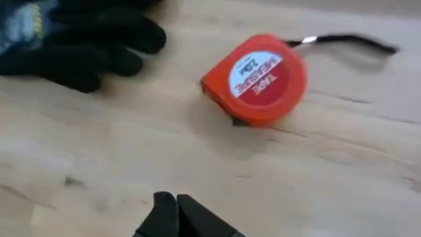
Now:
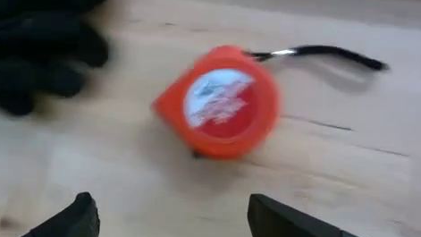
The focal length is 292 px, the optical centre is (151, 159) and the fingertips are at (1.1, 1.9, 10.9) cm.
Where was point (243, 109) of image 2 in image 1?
[276, 83]
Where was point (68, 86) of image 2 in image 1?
[131, 66]
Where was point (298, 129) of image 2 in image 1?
[322, 102]
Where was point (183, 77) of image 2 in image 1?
[228, 57]
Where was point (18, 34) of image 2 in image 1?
[92, 26]
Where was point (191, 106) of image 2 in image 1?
[234, 80]
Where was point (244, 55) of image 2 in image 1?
[278, 41]
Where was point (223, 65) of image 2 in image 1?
[261, 48]
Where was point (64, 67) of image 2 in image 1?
[129, 51]
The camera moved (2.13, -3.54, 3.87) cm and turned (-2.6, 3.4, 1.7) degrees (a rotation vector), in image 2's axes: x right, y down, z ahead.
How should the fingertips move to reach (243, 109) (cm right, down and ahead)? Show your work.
In image 1: (276, 83)
Lens distortion: small
Without the rotation = (276, 83) rotated by (2.6, -3.4, -1.7) degrees = (255, 67)
Parallax in y = 67 - 109 = -42 px
Pixels from centre = 67 - 159 = -92 px
Depth = (focal length * move down - pixels from centre * move ahead) / parallax = (292 * (-3.54) - (-92) * 3.87) / (-42) = (-1033.68 - (-356.04)) / (-42) = -677.64 / (-42) = 16.1 cm
Right of the camera = (x - centre x) * depth / focal length = (243 - 151) * 16.1 / 292 = 5.1 cm
Down from the camera = (y - centre y) * depth / focal length = (109 - 159) * 16.1 / 292 = -2.8 cm
From the fingertips = (right, down, depth) - fingertips = (5.1, -2.8, 16.1) - (1.1, 1.9, 10.9) = (4.0, -4.7, 5.2) cm
Would the fingertips close on that exact spot? no
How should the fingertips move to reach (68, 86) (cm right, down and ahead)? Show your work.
In image 1: (131, 66)
Lens distortion: small
Without the rotation = (131, 66) rotated by (2.6, -3.4, -1.7) degrees = (110, 51)
Parallax in x = 110 - 68 = 42 px
Pixels from centre = 110 - 151 = -41 px
Depth = (focal length * move right - pixels from centre * move ahead) / parallax = (292 * 2.13 - (-41) * 3.87) / 42 = (621.96 - (-158.67)) / 42 = 780.63 / 42 = 18.6 cm
Right of the camera = (x - centre x) * depth / focal length = (68 - 151) * 18.6 / 292 = -5.3 cm
Down from the camera = (y - centre y) * depth / focal length = (86 - 159) * 18.6 / 292 = -4.7 cm
From the fingertips = (right, down, depth) - fingertips = (-5.3, -4.7, 18.6) - (1.1, 1.9, 10.9) = (-6.4, -6.6, 7.7) cm
Would the fingertips close on that exact spot? no
